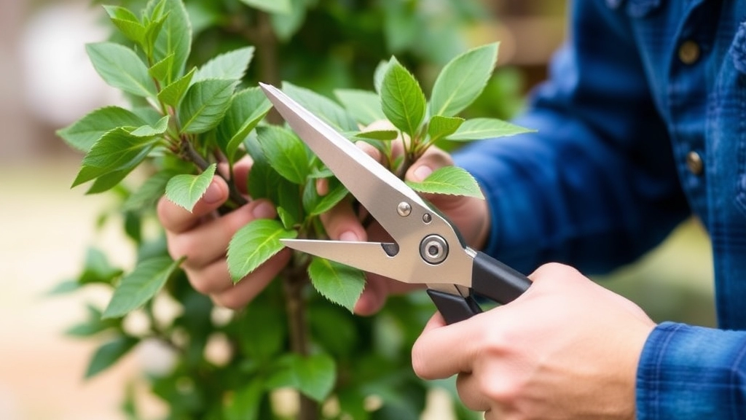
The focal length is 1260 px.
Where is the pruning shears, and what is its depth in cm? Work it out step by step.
Pixel: (403, 222)
Edges: (259, 84), (503, 303)
Apparent size = sqrt((503 - 259)^2 + (303 - 84)^2) = 328 px
True size ≈ 19.5 cm
Distance from the camera = focal length * true size / apparent size = 1260 * 19.5 / 328 = 74.9 cm
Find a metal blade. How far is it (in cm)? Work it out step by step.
Pixel: (353, 168)
Edges: (259, 84), (416, 227)
Apparent size = sqrt((416 - 259)^2 + (227 - 84)^2) = 212 px
True size ≈ 12.6 cm
Distance from the camera = focal length * true size / apparent size = 1260 * 12.6 / 212 = 74.9 cm
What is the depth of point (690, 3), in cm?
87.8
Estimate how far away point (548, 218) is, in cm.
110.3
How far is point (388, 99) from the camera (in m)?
0.747
